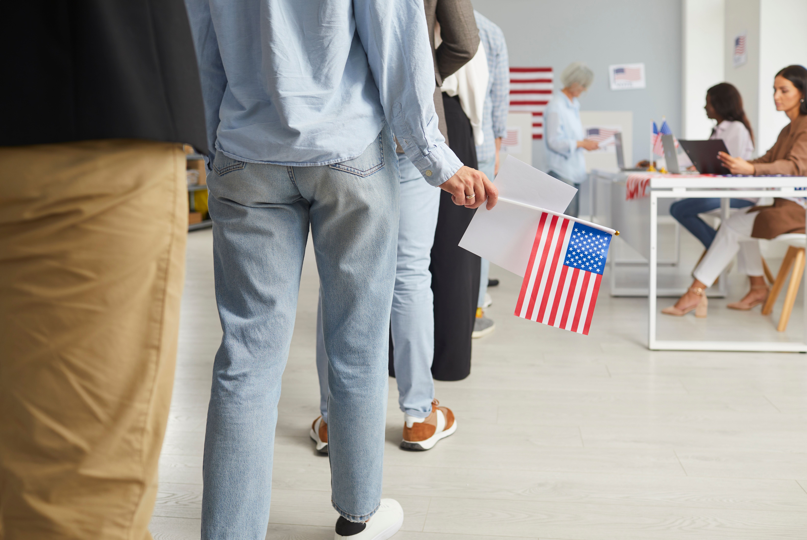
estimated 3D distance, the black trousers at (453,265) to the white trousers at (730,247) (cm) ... 174
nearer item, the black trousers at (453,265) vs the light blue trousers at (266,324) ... light blue trousers
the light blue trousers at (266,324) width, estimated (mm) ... 355
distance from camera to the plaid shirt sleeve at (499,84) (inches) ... 160
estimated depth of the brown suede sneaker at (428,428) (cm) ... 286
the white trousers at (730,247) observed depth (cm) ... 447
